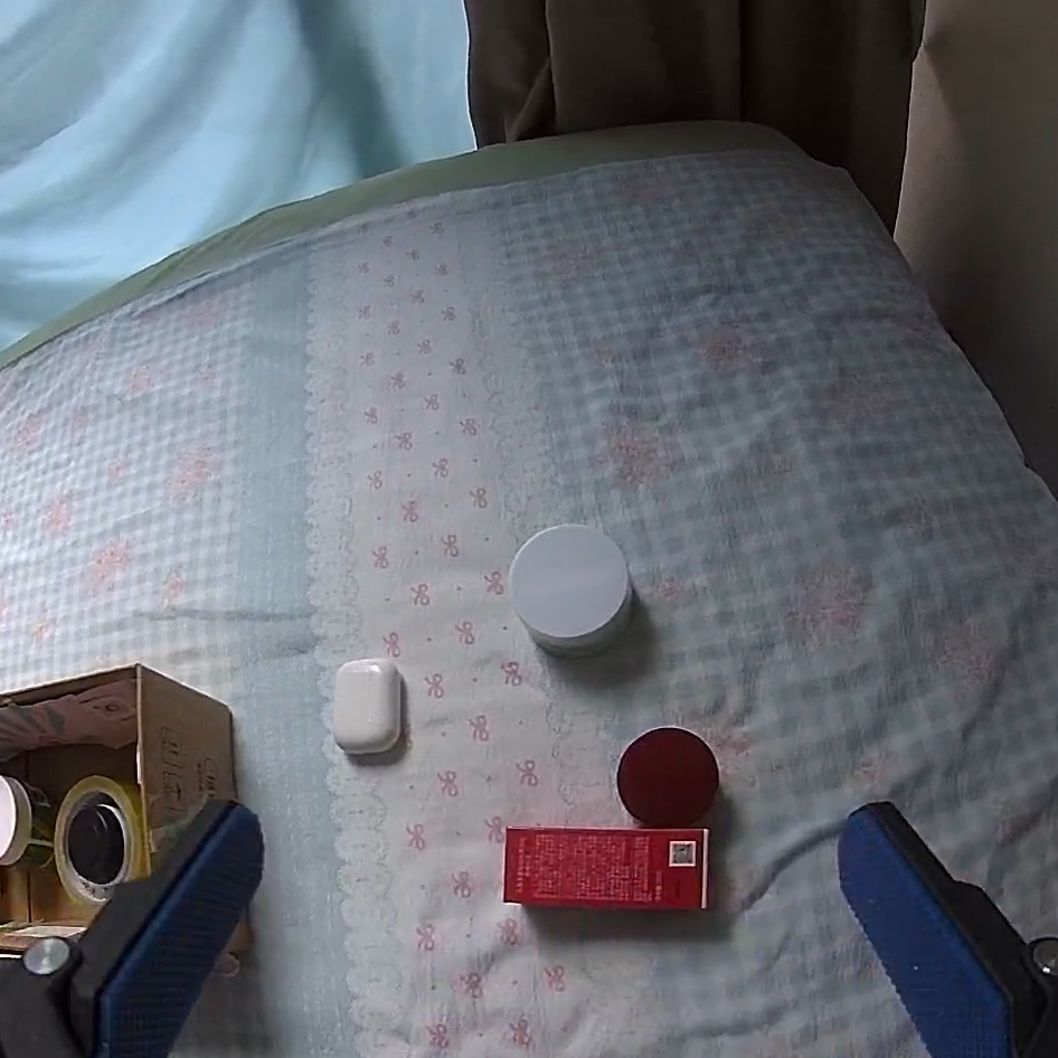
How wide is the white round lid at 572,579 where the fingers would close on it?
The width of the white round lid at 572,579 is 0.063 metres.
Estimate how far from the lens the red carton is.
The estimated depth of the red carton from the camera is 0.312 metres.
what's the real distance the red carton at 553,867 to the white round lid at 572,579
The estimated distance from the white round lid at 572,579 to the red carton at 553,867 is 0.147 metres.
